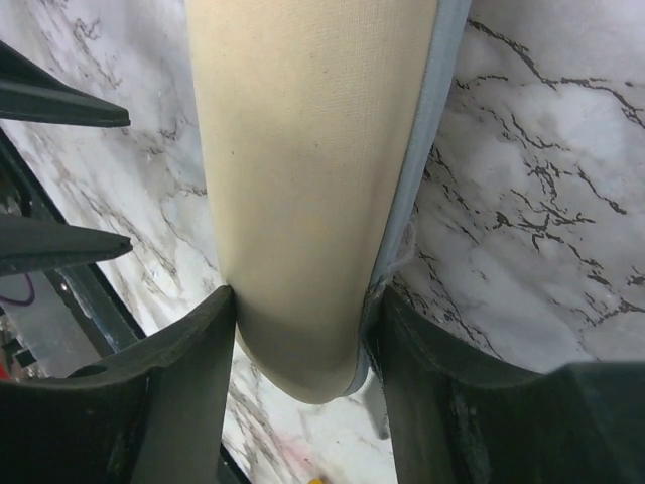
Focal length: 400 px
more distant: point (466, 59) or point (293, 32) = point (466, 59)
estimated 3D distance, point (501, 33) to point (466, 59) = 1.1 centimetres
sensor-to-point (306, 455) distance = 25.5 centimetres
distance from point (444, 197) to point (293, 32) = 7.6 centimetres
point (501, 33) depth value = 10.6 centimetres
